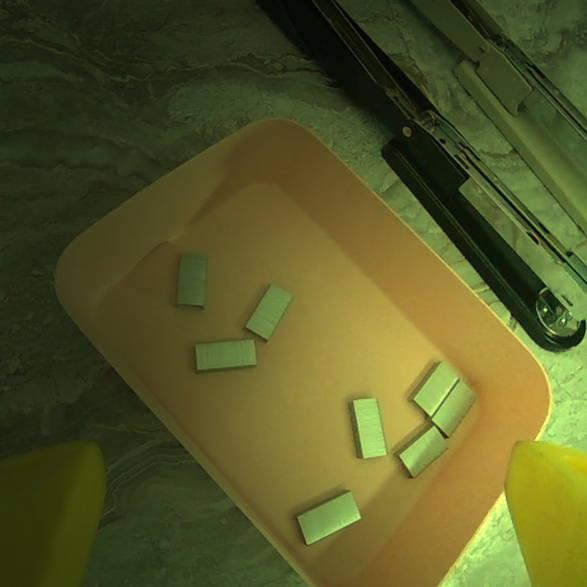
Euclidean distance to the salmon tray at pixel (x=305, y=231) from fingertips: 175 mm.
